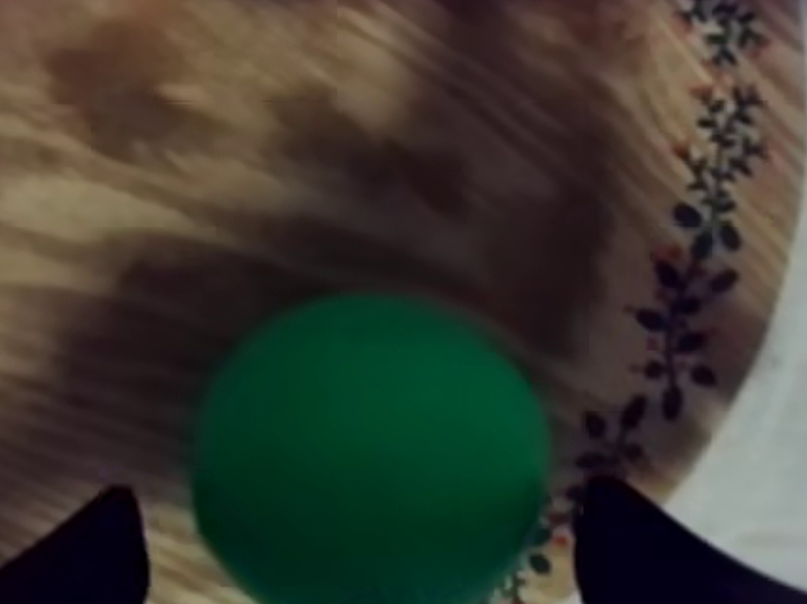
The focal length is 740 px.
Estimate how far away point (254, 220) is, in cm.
14.5
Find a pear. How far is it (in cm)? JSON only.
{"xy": [370, 464], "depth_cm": 11.0}
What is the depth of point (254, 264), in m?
0.149
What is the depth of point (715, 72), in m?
0.134
